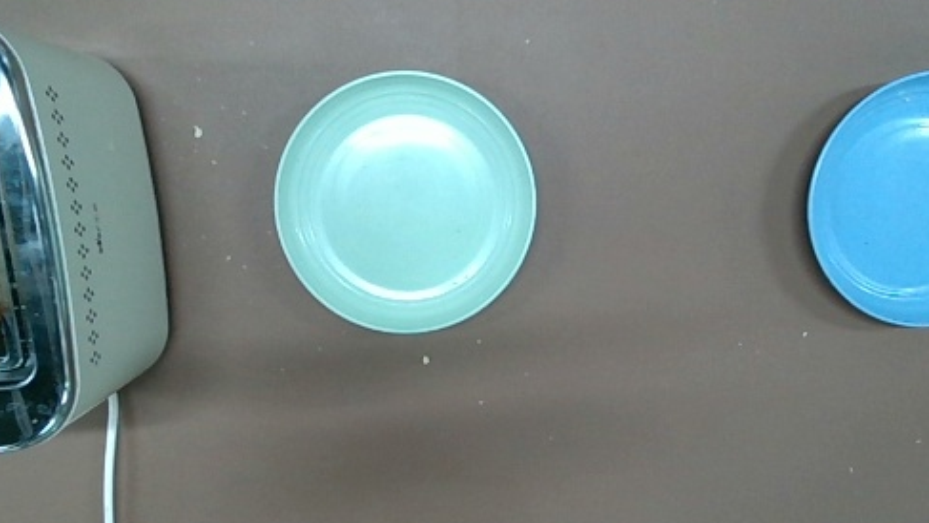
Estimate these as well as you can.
[INFO] depth at the mint-green plate at pixel (x=405, y=180): 58 centimeters
[INFO] the blue plate at pixel (x=922, y=210) camera range: 59 centimeters
[INFO] range the mint-green plate at pixel (x=405, y=180) to the toaster at pixel (x=48, y=115): 25 centimeters
